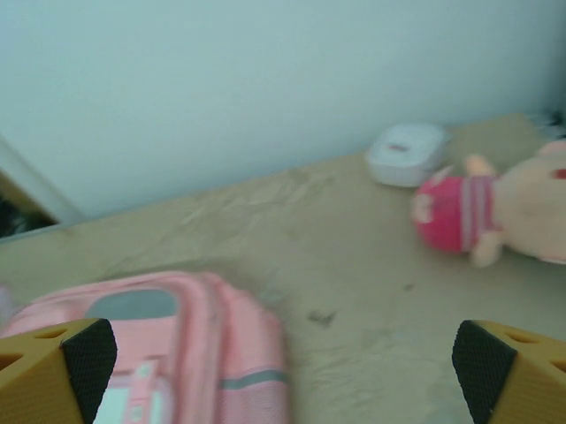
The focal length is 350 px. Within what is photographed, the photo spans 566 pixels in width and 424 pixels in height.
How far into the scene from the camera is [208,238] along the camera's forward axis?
509 mm

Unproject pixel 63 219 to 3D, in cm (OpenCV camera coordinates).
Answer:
(-47.6, 1.8, 73.6)

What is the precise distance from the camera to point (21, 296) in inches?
21.91

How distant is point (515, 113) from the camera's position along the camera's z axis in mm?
541

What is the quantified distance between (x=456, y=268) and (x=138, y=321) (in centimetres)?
33.0

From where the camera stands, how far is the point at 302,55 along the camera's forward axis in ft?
1.564

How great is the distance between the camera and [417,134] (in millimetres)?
468

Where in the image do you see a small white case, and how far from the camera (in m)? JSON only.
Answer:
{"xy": [408, 152], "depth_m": 0.457}

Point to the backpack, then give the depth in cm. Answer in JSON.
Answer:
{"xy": [177, 344], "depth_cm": 30.3}

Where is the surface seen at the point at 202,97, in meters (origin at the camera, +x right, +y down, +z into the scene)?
(-0.124, -0.173, 0.524)

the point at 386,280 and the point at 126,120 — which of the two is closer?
the point at 386,280

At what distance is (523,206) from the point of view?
0.315 meters

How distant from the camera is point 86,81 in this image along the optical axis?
50.6 cm

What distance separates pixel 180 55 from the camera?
47.7cm

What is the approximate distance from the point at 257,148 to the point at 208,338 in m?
0.362

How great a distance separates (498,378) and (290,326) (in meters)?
0.321

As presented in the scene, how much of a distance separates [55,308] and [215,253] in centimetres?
19.6

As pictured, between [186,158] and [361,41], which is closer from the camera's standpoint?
[361,41]

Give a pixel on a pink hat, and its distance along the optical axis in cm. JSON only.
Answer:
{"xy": [448, 214], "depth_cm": 34.3}
